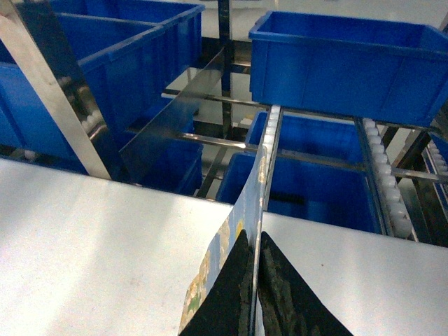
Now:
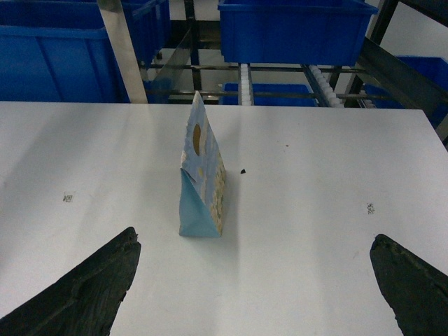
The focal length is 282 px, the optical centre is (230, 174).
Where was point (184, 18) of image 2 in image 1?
[217, 35]
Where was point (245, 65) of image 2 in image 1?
[277, 109]
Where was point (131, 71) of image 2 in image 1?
[80, 143]
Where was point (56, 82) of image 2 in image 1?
[14, 126]
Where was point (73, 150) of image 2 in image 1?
out of view
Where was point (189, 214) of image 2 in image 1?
out of view
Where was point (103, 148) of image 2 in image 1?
[19, 255]
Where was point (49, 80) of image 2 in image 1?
[5, 123]
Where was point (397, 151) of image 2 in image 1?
out of view
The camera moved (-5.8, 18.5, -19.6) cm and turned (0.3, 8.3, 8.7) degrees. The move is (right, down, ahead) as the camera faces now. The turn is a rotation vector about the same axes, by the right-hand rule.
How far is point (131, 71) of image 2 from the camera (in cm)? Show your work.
In image 1: (80, 143)
Lens distortion: small
Without the rotation = (80, 143) rotated by (-0.3, -8.3, -8.7) degrees = (20, 170)
Parallax in x = 20 − 131 = -111 px
Pixels from centre = 20 − 230 = -210 px
Depth = (focal length × move right − pixels from centre × move ahead) / parallax = (282 × (-5.8) − (-210) × (-19.6)) / (-111) = (-1635.6 − 4116) / (-111) = -5751.6 / (-111) = 51.8 cm
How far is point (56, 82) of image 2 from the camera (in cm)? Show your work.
In image 1: (14, 126)
Lens distortion: small
Without the rotation = (14, 126) rotated by (-0.3, -8.3, -8.7) degrees = (-65, 162)
Parallax in x = -65 − 56 = -121 px
Pixels from centre = -65 − 230 = -295 px
Depth = (focal length × move right − pixels from centre × move ahead) / parallax = (282 × (-5.8) − (-295) × (-19.6)) / (-121) = (-1635.6 − 5782) / (-121) = -7417.6 / (-121) = 61.3 cm
